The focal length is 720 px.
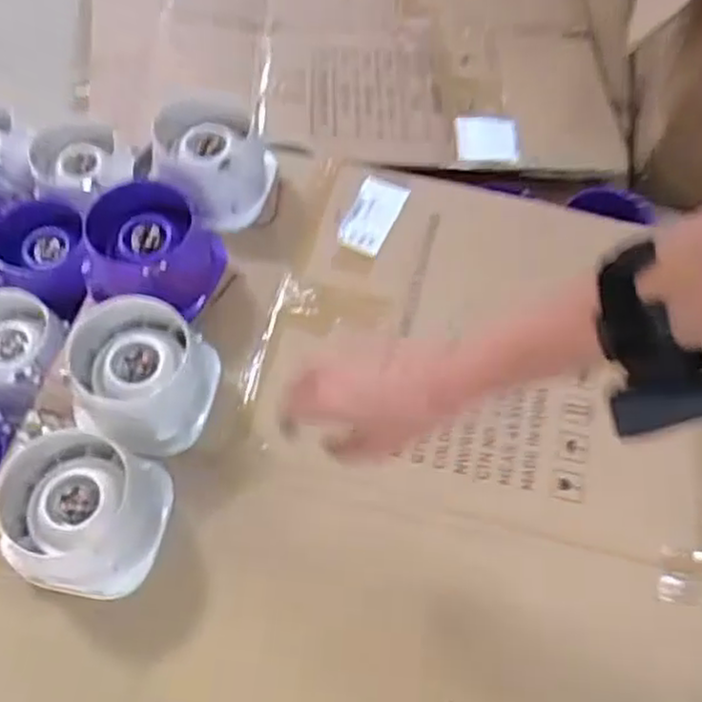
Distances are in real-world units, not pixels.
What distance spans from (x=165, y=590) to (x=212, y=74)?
100.3 cm

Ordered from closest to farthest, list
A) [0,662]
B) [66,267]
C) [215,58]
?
[0,662], [66,267], [215,58]

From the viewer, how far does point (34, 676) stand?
63.6cm

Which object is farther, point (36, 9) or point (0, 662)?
point (36, 9)

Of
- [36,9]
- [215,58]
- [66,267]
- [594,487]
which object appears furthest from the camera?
[36,9]

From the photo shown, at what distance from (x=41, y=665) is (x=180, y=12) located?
1043mm

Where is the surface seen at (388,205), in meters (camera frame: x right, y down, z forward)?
(0.045, -0.175, 0.862)

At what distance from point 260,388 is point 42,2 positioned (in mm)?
1179

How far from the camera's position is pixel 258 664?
675 millimetres

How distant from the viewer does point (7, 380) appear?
0.81 meters

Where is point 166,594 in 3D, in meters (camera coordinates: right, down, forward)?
(-0.172, 0.227, 0.670)

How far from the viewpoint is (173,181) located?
0.81 meters

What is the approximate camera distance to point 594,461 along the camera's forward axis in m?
0.72

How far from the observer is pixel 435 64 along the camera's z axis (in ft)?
4.04

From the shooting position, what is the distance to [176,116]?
83.9 centimetres

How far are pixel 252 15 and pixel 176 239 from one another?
2.353 feet

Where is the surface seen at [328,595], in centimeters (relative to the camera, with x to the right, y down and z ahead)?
(-2.1, 23.2, 68.2)

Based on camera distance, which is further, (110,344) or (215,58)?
(215,58)

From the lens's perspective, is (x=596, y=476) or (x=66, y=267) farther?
(x=66, y=267)

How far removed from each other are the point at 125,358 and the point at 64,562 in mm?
199

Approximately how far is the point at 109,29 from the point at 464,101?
815 mm

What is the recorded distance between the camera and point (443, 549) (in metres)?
0.69

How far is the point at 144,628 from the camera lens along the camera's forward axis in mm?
662
